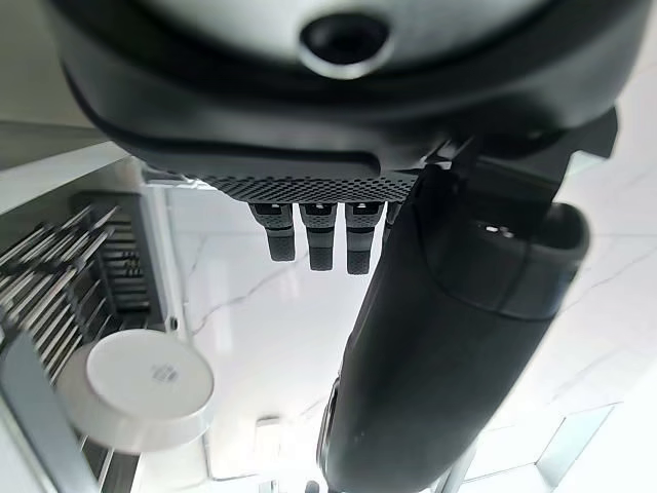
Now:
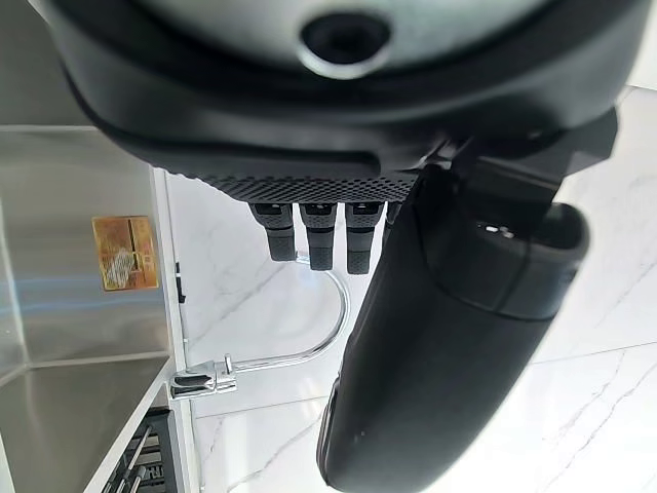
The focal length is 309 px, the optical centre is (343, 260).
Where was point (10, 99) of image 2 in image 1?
out of view
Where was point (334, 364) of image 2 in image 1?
hidden
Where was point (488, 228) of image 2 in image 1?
on the gripper
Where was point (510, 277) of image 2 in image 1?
on the gripper
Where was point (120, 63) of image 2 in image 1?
on the gripper
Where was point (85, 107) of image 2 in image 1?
on the gripper
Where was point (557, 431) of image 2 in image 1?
hidden
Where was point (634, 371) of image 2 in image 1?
[616, 261]
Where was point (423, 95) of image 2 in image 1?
on the gripper
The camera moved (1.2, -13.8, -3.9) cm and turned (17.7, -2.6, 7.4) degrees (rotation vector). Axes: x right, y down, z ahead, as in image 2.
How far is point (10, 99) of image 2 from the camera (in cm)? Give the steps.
Match in image 1: out of view, so can't triangulate
Depth by eye ≈ 34.5 cm
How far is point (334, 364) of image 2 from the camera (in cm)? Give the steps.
Match in image 1: hidden, so can't triangulate
Depth by eye ≈ 67.9 cm
